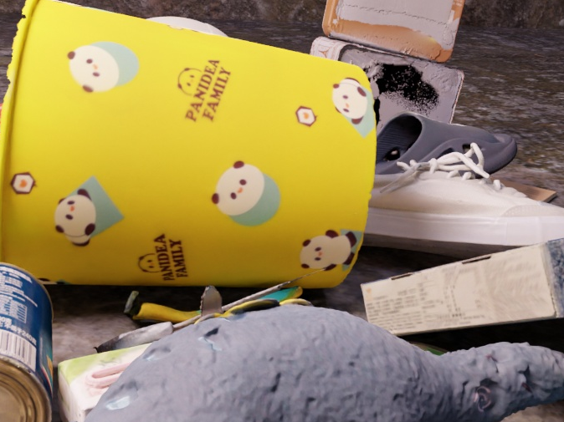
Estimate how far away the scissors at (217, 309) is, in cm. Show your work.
Opposite edges: (107, 351), (318, 269)
Physical size across the view ~ 13.8 cm
Apparent size = sqrt((318 - 107)**2 + (351 - 269)**2) = 226 px
Focal length ~ 770 px
Depth = focal length * physical size / apparent size = 770 * 13.8 / 226 = 47.0 cm
